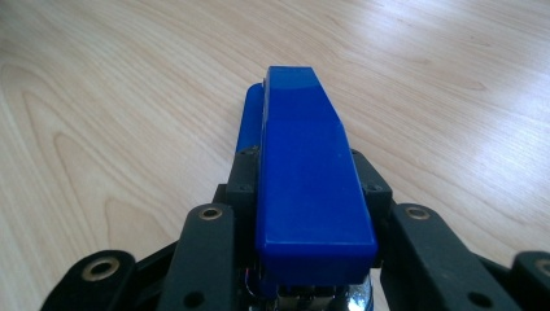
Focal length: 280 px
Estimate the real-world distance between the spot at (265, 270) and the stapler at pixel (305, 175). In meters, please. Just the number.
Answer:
0.026
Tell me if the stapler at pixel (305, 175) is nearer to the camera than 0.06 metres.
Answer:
Nope
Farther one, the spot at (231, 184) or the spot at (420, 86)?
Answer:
spot at (420, 86)
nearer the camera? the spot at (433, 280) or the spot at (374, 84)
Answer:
spot at (433, 280)
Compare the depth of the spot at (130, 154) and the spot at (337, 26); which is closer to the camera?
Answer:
spot at (130, 154)
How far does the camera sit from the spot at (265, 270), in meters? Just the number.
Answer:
0.061
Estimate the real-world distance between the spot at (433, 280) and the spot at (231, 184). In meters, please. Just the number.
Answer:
0.052
